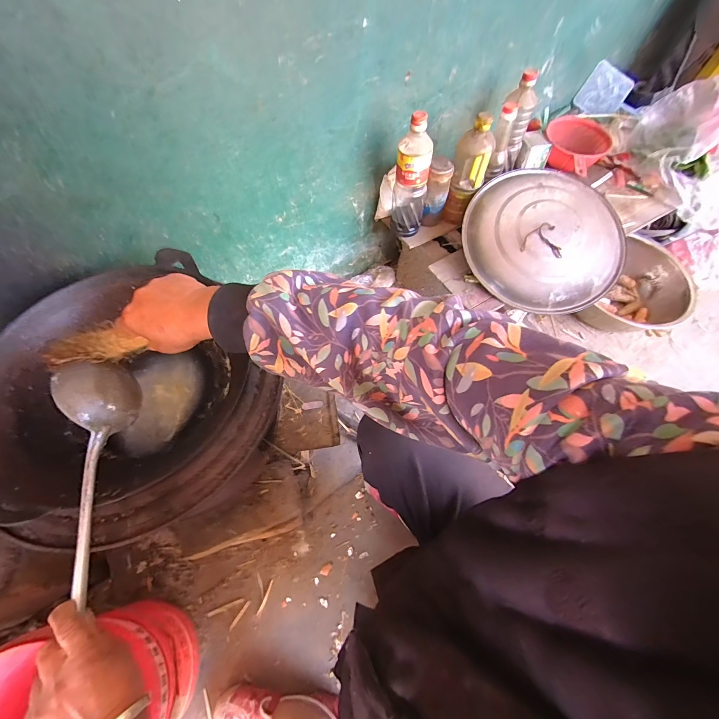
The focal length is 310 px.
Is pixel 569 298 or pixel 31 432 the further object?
pixel 569 298

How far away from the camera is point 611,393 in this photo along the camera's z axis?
15.8 centimetres

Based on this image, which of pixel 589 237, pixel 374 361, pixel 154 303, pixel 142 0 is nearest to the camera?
pixel 374 361

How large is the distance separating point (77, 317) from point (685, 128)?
4.690ft

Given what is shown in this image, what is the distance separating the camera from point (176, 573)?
2.180ft

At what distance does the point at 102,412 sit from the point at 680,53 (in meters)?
1.592

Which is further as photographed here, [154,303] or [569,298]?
[569,298]

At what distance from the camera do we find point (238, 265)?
0.766 meters

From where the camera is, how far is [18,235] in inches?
19.28

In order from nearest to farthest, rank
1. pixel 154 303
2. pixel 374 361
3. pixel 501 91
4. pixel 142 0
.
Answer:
pixel 374 361
pixel 154 303
pixel 142 0
pixel 501 91

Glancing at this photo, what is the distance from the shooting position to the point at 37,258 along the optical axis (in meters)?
0.523

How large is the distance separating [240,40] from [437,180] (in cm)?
45.7

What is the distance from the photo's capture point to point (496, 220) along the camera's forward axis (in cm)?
73.5

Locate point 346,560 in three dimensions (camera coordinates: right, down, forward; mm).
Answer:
(-29, 440, 685)

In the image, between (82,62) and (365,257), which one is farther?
(365,257)

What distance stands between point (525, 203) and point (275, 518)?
2.911 ft

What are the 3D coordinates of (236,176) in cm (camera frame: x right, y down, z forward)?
(-23.6, -35.0, 60.0)

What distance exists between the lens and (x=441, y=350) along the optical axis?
0.222m

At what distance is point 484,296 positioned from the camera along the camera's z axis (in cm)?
73.5

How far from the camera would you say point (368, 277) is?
3.348ft

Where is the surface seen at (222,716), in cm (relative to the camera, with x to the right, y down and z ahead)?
(-23.8, 62.2, 54.7)

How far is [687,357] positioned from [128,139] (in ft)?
4.353

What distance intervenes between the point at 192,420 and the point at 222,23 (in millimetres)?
588
